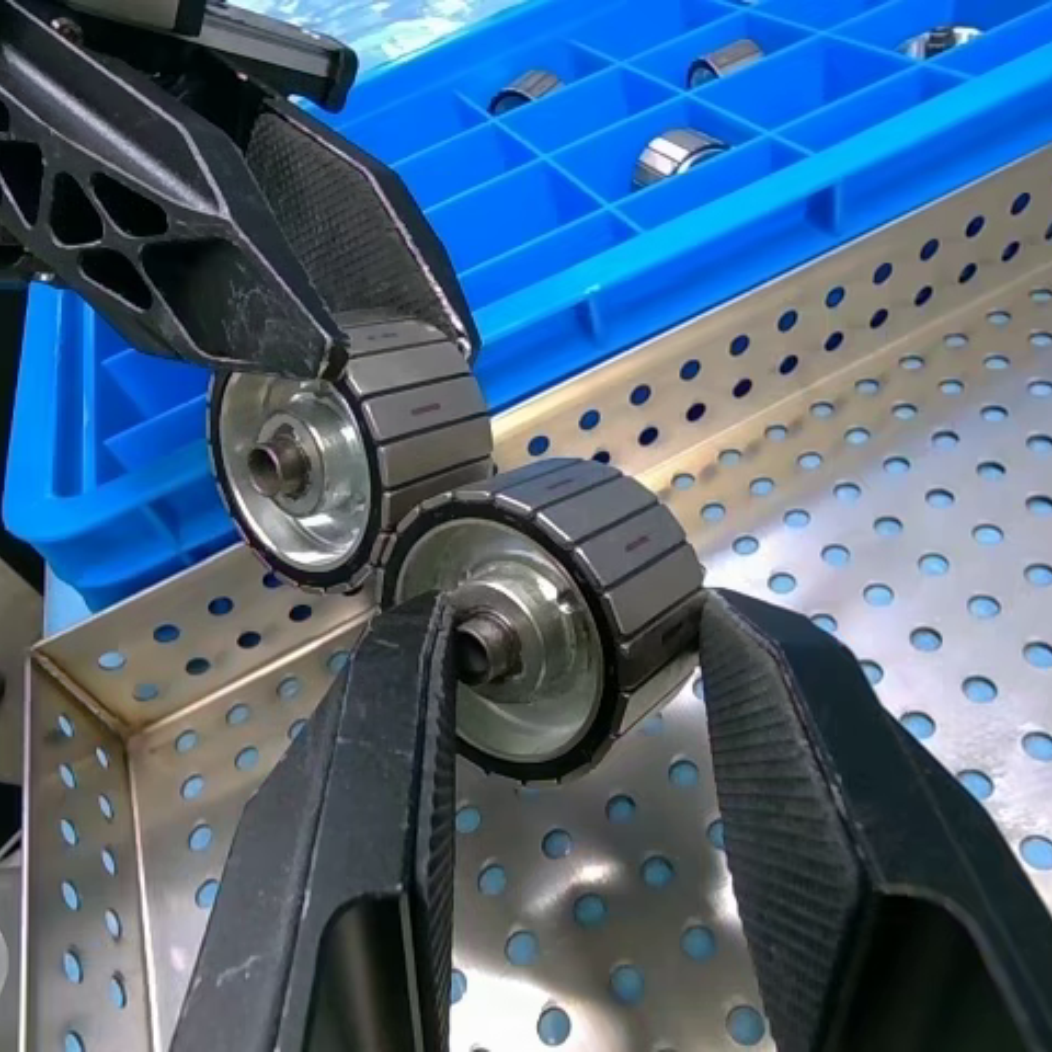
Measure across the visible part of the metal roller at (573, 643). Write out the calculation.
Real size ≈ 3.3 cm
Opposite edges: (486, 483), (621, 731)
Size in the image = √((621 - 486)² + (731 - 483)²) = 282 px
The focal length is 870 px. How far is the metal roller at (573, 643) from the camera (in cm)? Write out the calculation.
Distance from the camera = focal length · real size / size in the image = 870 · 3.3 / 282 = 10.2 cm
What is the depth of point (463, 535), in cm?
11.0
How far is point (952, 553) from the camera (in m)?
0.200
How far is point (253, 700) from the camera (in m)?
0.227
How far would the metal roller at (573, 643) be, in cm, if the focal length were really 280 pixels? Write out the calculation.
Distance from the camera = focal length · real size / size in the image = 280 · 3.3 / 282 = 3.3 cm
